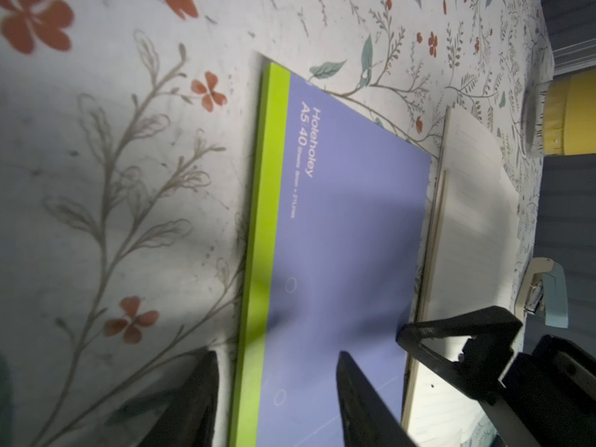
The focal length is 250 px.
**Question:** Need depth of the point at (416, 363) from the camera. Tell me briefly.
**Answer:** Looks like 21.9cm.

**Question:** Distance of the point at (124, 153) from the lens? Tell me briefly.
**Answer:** About 7.0cm.

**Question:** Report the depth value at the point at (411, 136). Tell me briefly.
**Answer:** About 18.8cm.

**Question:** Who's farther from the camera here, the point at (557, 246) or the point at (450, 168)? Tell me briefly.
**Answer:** It would be the point at (557, 246).

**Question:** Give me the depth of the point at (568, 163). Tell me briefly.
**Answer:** 63.5cm.

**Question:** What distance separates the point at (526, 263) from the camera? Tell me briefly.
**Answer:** Maybe 57.3cm.

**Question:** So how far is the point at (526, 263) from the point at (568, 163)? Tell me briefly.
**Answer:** 26.0cm

